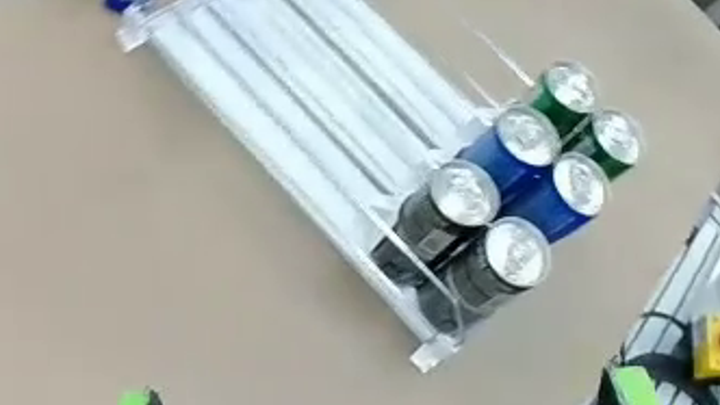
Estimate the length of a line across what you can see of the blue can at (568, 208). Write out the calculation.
Real size: about 4.5 cm
Opposite edges: (542, 179), (583, 224)
Size in pixels = sqrt((583 - 542)^2 + (224 - 179)^2) = 61 px
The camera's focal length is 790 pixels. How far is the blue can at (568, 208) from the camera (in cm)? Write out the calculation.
Depth = focal length * real size / size in pixels = 790 * 4.5 / 61 = 58.3 cm
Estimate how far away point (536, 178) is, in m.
0.572
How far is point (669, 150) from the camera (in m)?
0.836
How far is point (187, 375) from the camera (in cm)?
54.1
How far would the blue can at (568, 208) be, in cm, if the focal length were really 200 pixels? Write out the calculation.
Depth = focal length * real size / size in pixels = 200 * 4.5 / 61 = 14.8 cm
